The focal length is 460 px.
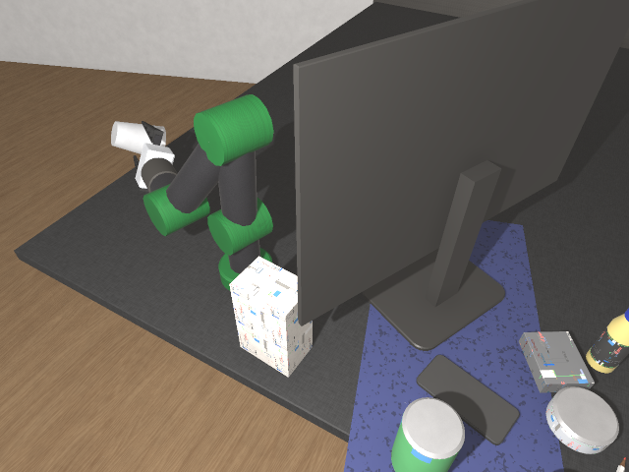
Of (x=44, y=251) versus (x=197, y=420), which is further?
(x=197, y=420)

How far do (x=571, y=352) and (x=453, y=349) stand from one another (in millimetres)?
177

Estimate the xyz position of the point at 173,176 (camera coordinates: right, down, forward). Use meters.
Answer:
(-0.246, -0.104, 0.801)

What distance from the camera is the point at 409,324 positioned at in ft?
2.528

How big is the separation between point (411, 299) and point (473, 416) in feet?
0.713

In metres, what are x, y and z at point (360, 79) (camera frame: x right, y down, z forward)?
(0.041, -0.142, 0.416)

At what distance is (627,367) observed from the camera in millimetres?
730

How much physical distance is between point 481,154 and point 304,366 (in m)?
0.410

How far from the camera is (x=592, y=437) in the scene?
2.011ft

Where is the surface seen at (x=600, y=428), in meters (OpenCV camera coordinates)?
(0.387, 0.260, 0.622)

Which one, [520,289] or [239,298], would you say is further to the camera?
[520,289]

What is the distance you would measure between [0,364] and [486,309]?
1.667m

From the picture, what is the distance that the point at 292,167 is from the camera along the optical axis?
43.60 inches

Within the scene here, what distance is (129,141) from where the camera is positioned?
0.960 meters

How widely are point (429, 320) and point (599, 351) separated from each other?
25.5cm

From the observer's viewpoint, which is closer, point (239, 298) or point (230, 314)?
point (239, 298)

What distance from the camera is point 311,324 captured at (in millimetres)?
698

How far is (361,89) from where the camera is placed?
0.425 metres

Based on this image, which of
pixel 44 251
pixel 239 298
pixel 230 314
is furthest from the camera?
pixel 44 251

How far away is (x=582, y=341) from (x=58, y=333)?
1.709 meters

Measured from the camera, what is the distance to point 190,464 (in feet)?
4.569

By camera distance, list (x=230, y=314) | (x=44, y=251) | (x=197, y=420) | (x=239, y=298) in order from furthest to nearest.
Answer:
1. (x=197, y=420)
2. (x=44, y=251)
3. (x=230, y=314)
4. (x=239, y=298)

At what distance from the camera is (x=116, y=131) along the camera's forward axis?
950mm
